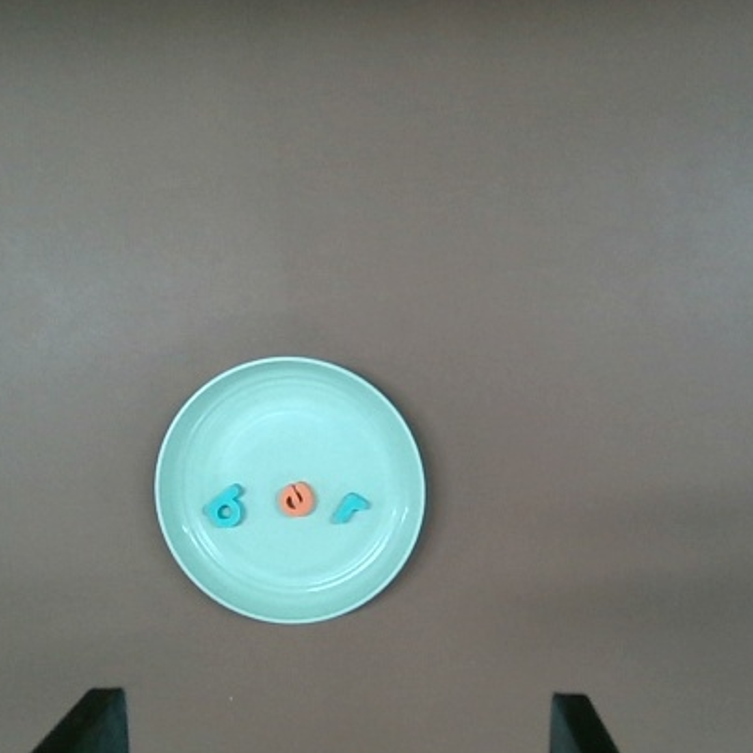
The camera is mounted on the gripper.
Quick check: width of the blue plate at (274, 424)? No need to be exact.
20 centimeters
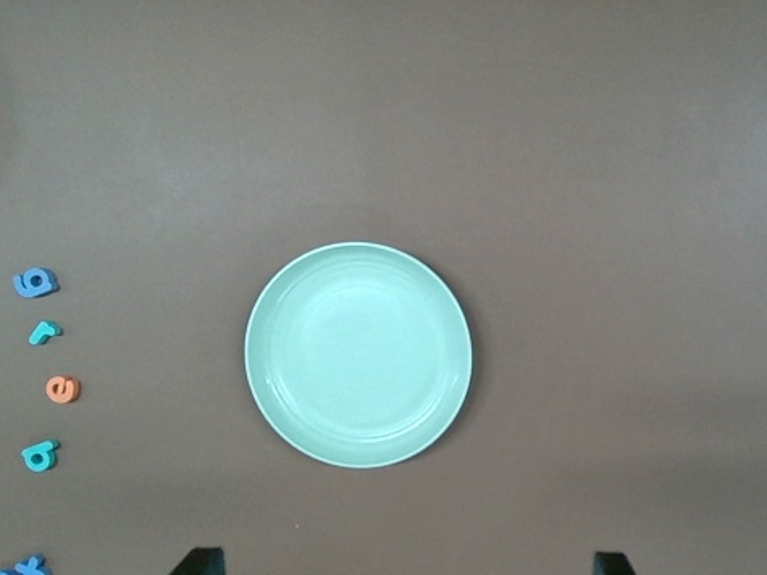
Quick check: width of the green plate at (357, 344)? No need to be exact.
20 centimeters
